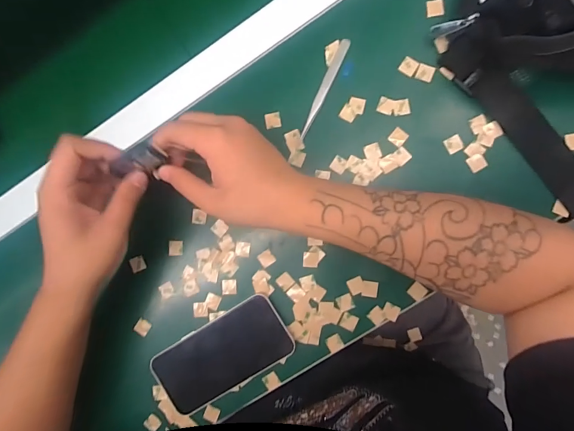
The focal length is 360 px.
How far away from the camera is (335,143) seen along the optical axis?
1.202 ft

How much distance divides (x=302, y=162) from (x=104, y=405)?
0.35 metres

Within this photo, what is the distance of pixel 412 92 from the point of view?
35.6 cm

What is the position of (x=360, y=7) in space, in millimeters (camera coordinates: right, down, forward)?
(74, -210, 362)

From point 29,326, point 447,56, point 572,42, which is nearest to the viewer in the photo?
point 572,42

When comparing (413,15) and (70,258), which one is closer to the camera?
(70,258)

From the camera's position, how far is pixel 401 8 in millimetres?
357

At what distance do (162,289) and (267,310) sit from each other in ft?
0.39

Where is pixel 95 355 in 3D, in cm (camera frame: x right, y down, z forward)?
(-20.4, 14.9, 38.0)

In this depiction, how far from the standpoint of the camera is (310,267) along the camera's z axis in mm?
370

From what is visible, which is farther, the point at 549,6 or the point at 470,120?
the point at 470,120

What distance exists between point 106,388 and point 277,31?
0.43 meters

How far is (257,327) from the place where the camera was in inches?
14.60

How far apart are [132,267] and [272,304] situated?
0.16 m

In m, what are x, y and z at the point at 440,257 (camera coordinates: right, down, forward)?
(0.122, 0.033, 0.283)

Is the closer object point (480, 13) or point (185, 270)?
point (480, 13)

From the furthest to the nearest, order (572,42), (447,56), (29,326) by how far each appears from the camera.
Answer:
(447,56) → (29,326) → (572,42)

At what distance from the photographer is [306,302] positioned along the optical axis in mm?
369

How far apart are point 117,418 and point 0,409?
0.435 ft

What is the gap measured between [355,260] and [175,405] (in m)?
0.25

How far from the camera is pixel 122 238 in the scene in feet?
1.01

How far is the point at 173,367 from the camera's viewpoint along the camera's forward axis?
0.38m

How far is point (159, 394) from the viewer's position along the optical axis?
390 mm
